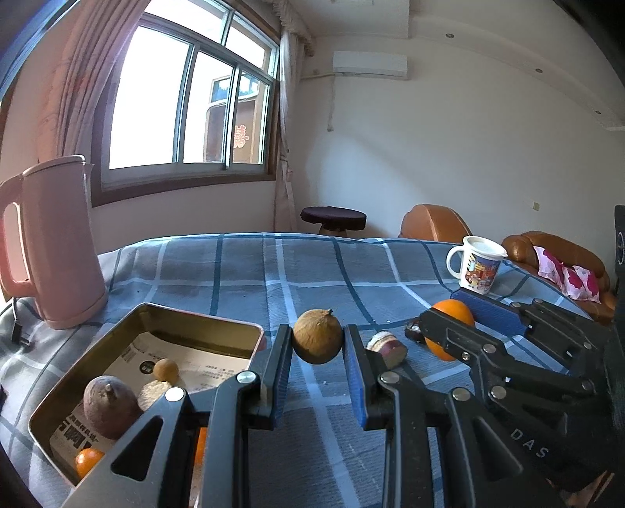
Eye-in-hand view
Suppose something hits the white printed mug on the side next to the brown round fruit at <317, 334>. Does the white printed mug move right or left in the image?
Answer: right
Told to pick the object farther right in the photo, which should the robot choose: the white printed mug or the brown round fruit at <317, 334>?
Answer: the white printed mug
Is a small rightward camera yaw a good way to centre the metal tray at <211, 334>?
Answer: no
